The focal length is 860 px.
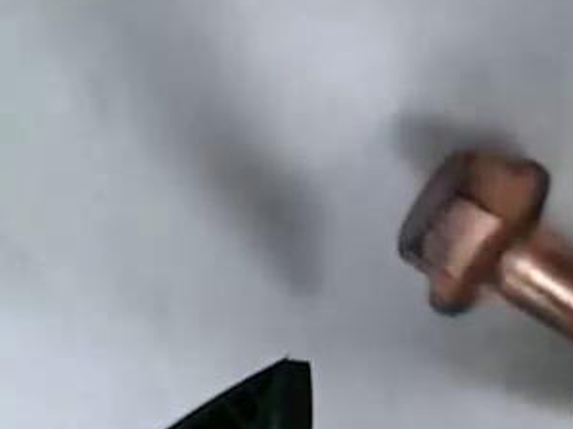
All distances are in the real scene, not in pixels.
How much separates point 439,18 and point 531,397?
0.197 ft

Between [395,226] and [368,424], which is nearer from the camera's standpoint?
[395,226]

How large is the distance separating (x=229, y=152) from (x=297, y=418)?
0.039 meters

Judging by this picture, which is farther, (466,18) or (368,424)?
(368,424)

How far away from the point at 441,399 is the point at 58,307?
6.9cm

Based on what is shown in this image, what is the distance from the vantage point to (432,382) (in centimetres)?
13.3

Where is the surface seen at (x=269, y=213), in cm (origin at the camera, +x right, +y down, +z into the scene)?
(-0.3, 0.0, 12.8)

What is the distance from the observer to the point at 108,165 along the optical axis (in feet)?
0.438

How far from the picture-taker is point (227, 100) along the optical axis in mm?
120

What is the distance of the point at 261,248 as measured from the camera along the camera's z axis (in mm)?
132

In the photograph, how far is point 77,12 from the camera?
12.1 centimetres

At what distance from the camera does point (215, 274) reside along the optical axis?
0.138 meters

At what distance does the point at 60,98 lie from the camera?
0.426 ft

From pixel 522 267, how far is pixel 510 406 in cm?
3.7

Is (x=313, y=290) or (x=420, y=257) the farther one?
(x=313, y=290)

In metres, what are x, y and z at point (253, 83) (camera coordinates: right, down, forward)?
(-0.004, -0.017, 0.117)

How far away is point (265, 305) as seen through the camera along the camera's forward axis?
13.7 cm

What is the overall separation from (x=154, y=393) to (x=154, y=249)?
0.108 feet

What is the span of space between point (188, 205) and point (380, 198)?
30mm

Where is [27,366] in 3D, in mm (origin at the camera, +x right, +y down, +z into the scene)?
(-49, 29, 166)

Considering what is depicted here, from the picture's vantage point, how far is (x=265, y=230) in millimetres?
130
